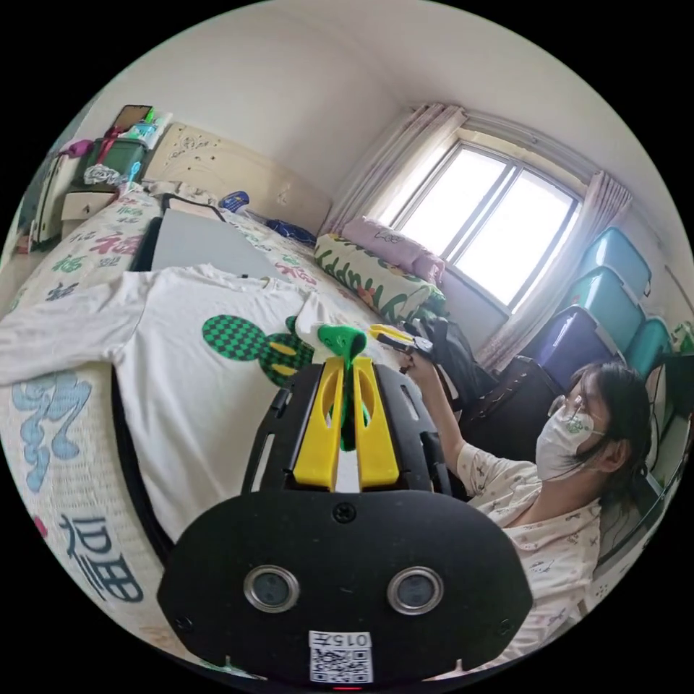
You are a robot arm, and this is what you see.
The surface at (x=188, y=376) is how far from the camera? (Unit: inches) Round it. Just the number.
10

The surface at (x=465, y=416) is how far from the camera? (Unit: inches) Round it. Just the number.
40

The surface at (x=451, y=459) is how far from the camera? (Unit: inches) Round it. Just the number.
22

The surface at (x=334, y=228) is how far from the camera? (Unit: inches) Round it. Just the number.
90

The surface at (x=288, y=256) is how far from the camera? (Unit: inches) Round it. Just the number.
49

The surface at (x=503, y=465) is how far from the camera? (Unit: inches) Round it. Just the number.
17

